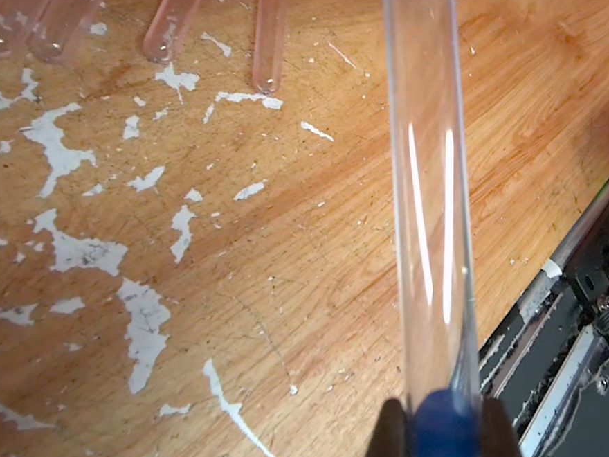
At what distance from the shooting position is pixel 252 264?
229 mm

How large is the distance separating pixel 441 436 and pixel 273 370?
14.7 cm

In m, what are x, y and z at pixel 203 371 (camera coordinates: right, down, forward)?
(-0.035, 0.051, 0.215)

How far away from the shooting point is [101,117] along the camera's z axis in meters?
0.22

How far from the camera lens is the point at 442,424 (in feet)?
0.27

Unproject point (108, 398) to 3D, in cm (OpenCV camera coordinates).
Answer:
(-6.3, 5.4, 20.4)

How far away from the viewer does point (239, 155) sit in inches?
9.38

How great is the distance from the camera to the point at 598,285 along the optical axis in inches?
11.97

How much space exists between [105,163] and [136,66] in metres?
0.04

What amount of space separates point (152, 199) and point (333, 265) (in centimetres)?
8.3

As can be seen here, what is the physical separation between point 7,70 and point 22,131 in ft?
0.08

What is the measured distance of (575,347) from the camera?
11.44 inches

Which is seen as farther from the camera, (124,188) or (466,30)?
(466,30)

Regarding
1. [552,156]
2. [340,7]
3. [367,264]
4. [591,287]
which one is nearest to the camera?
[367,264]

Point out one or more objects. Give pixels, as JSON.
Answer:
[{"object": "clear test tube", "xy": [422, 120]}]

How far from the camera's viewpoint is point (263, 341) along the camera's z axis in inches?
8.84

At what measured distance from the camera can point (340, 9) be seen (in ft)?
0.91

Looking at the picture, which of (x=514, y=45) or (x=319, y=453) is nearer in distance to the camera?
(x=319, y=453)
